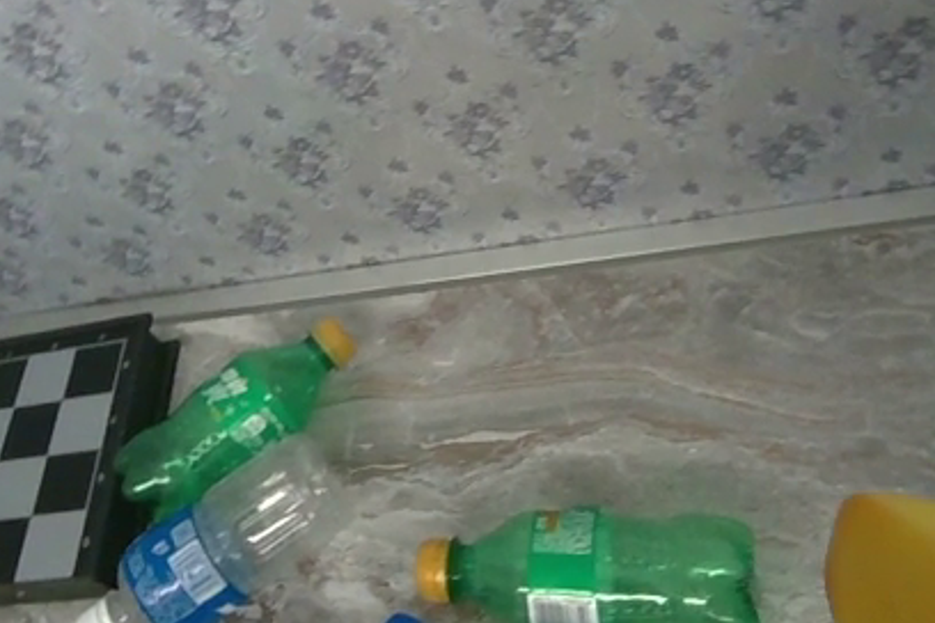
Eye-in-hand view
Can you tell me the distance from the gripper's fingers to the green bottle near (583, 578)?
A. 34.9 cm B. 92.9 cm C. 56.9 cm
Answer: A
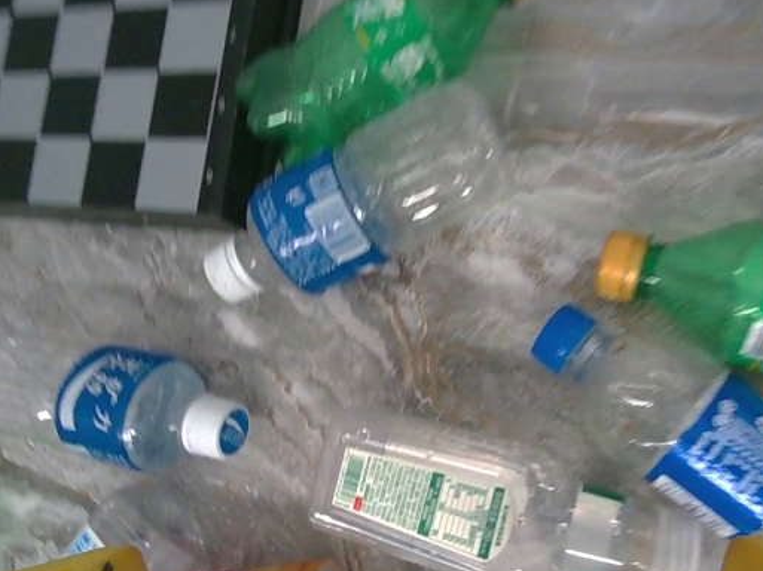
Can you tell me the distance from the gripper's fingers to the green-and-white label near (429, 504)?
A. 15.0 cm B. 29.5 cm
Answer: A
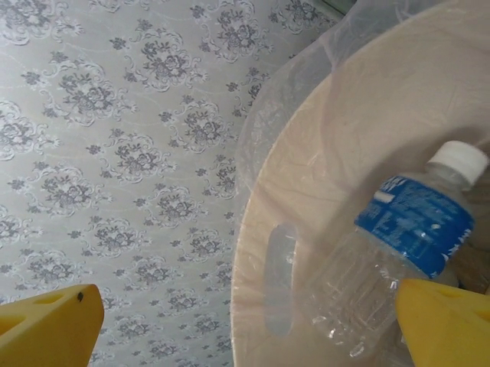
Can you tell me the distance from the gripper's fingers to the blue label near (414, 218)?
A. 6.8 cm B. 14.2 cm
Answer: B
